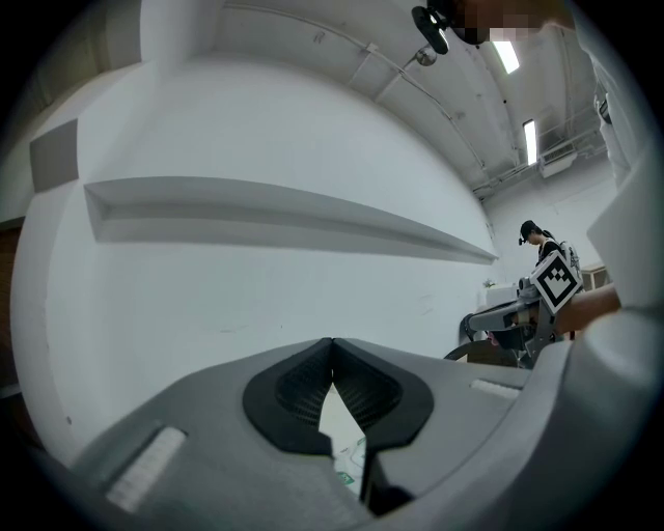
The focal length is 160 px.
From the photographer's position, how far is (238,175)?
1.321 feet

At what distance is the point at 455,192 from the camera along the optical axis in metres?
1.649

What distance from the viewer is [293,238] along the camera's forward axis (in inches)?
24.39

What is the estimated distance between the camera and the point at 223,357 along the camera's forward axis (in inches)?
15.86

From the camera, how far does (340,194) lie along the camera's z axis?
57.8 cm

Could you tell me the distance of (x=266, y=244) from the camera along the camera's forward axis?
1.850 ft

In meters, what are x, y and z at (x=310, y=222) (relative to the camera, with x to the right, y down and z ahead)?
(-0.092, -0.181, 0.677)

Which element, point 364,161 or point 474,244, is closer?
point 364,161

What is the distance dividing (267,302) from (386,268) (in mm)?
623

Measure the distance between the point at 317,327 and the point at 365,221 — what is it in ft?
1.810

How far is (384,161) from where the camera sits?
0.843 metres

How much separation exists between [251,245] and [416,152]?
1718mm

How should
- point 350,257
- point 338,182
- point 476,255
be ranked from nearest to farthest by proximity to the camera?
point 338,182 → point 350,257 → point 476,255

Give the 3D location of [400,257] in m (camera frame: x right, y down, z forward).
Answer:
(0.426, -0.034, 0.914)

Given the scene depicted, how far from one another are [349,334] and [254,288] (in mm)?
421

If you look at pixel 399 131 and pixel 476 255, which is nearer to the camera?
pixel 399 131

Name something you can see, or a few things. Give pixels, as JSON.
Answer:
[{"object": "pack", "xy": [349, 456]}]

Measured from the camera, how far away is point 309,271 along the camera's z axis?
619 mm
